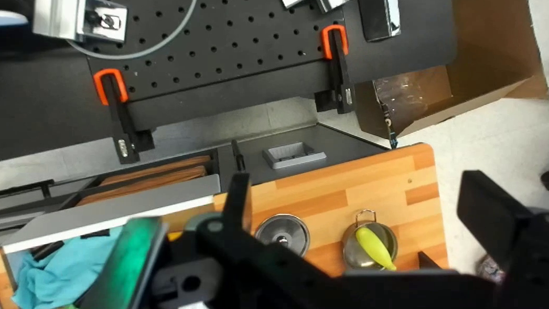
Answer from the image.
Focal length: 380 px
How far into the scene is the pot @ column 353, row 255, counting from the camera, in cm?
Around 68.8 cm.
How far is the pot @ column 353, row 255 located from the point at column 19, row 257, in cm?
Around 58.1 cm.
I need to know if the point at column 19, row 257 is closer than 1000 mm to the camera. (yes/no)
Yes.
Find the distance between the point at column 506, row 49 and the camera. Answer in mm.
Around 993 mm.
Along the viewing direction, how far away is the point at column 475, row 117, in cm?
Around 132.0 cm.
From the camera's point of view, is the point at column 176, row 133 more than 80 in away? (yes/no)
No.
